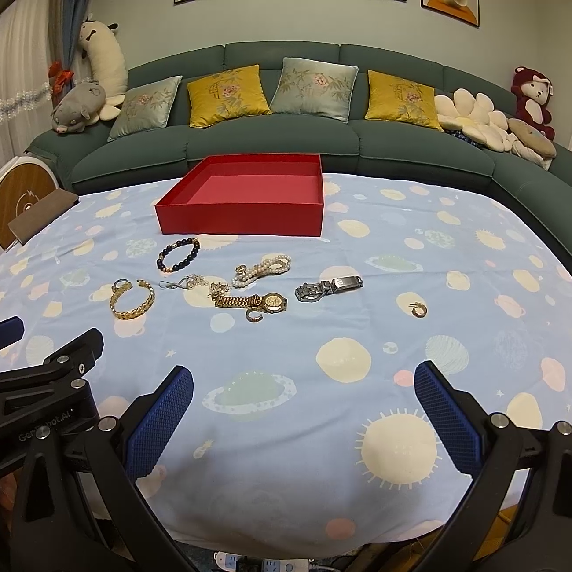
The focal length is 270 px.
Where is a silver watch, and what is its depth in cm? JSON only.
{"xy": [328, 286], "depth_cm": 28.7}
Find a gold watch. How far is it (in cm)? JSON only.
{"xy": [253, 302], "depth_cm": 27.0}
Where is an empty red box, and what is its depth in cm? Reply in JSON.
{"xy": [239, 217], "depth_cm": 34.6}
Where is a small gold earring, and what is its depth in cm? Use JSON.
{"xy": [417, 310], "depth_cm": 26.9}
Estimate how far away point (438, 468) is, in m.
0.149
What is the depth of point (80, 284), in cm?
28.6
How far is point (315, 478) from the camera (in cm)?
15.1
